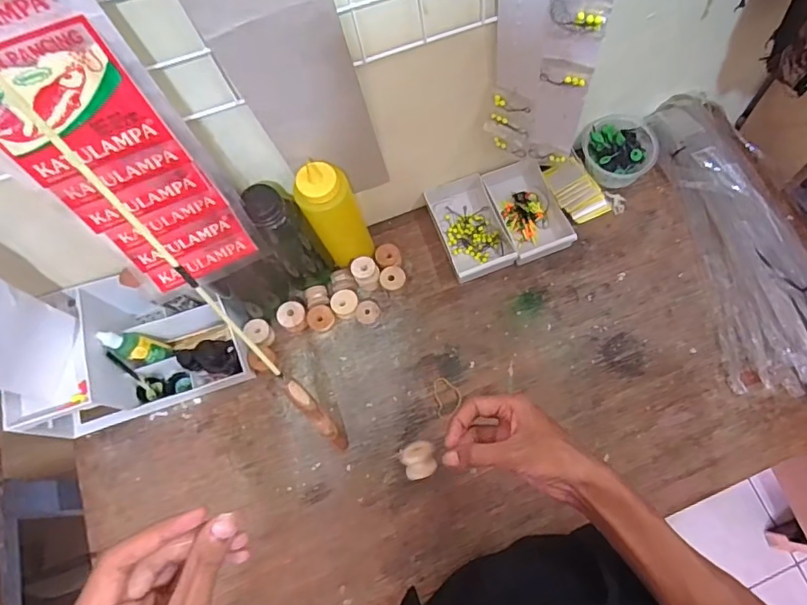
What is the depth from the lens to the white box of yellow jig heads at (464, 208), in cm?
73.3
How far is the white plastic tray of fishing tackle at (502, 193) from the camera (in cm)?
73.6
